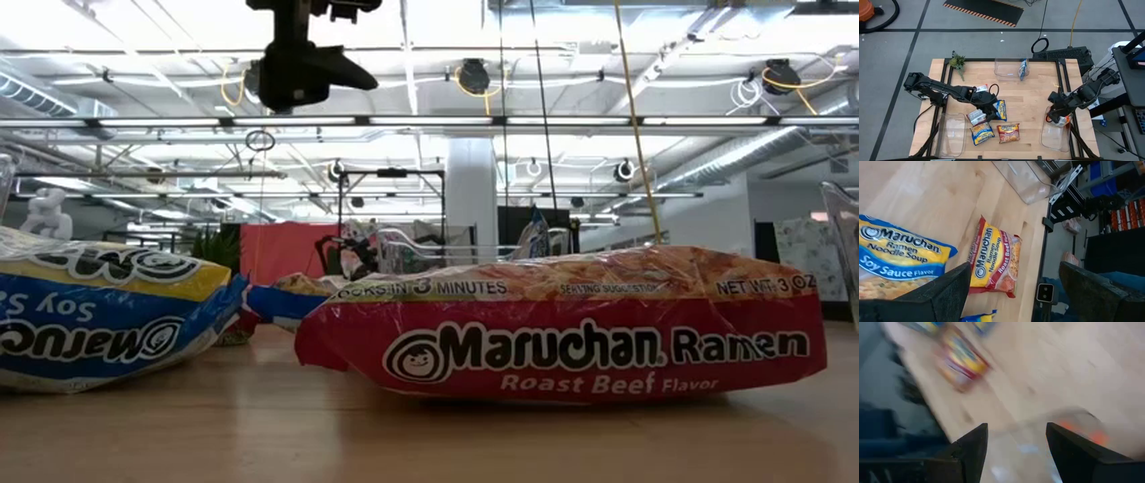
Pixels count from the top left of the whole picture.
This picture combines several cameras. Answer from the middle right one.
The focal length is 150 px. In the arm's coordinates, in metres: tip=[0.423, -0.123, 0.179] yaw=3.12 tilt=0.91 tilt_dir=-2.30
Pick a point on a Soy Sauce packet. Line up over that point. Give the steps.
Soy Sauce packet: at (897, 257)
Going straight down, the gripper lands at: (940, 278)
Gap right in the picture ≈ -0.066 m
Gap up in the picture ≈ 0.022 m
Picture right, in the arm's axes = (cos(yaw), sin(yaw)) = (cos(3.12), sin(3.12)) = (-1.000, 0.022)
Picture up, in the arm's axes = (-sin(yaw), cos(yaw)) = (-0.022, -1.000)
Move = gap right × picture right + gap up × picture up = -0.066 × (-1.000, 0.022) + 0.022 × (-0.022, -1.000) = (0.066, -0.023) m
New position = tip + move = (0.423, -0.123) + (0.066, -0.023) = (0.489, -0.146) m
Length of the move = √(0.066² + (-0.023)²) = 0.070 m
Lined up to begin with (within 0.02 m)? 0.070 ≥ 0.02, so no
